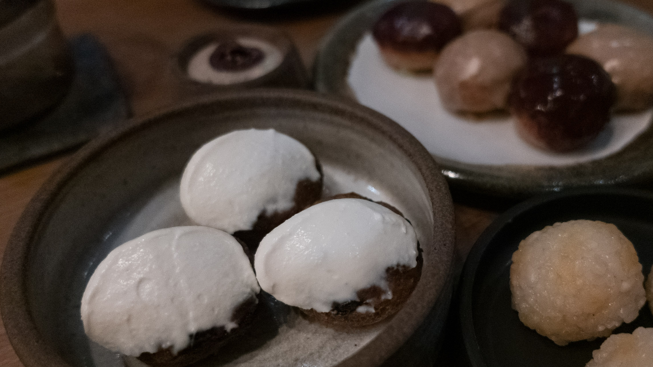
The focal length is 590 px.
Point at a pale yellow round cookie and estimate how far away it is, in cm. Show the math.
Position in the image: (577, 281)
Edges: (511, 285), (641, 275)
Apparent span = √((641 - 511)² + (285 - 275)²) = 130 px
True span ≈ 4.5 cm
Distance from the camera = focal length × true span / apparent span = 590 × 4.5 / 130 = 20.4 cm
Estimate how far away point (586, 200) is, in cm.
23.5
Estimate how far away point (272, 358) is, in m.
0.202
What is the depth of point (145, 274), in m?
0.192
